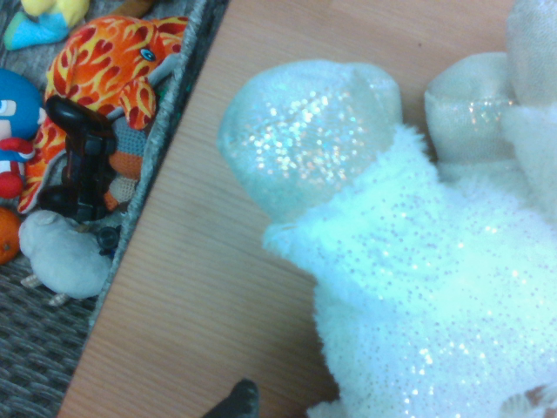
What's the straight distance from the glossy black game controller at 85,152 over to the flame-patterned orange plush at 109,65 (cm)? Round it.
10
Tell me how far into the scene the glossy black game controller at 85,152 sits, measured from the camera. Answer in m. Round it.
0.58
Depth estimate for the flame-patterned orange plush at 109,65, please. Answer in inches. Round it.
23
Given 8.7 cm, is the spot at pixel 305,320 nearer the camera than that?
no
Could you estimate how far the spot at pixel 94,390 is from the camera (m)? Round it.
0.21
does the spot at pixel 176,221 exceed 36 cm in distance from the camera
no
